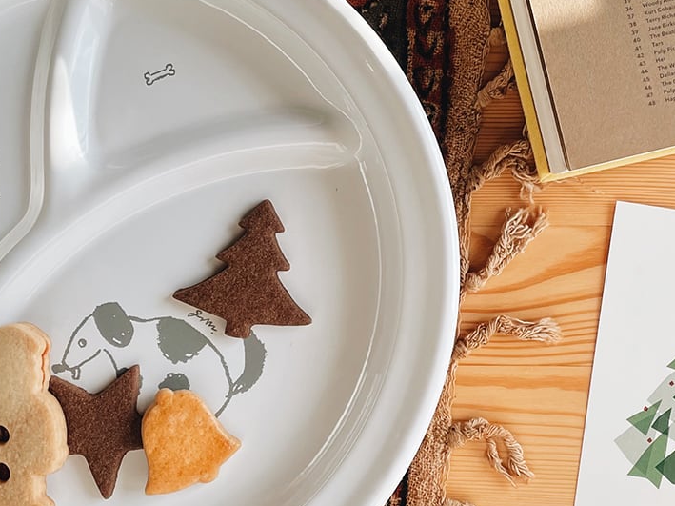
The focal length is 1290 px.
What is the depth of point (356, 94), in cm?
44.0
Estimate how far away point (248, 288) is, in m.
0.441
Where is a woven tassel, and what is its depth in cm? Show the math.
Location: (506, 332)
Edges: (452, 347), (557, 323)
Size in pixels = sqrt((557 - 452)**2 + (347 - 323)**2) = 108 px
Real size ~ 4.2 cm
Depth = focal length * real size / size in pixels = 1290 * 4.2 / 108 = 50.2 cm
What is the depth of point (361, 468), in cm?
43.8
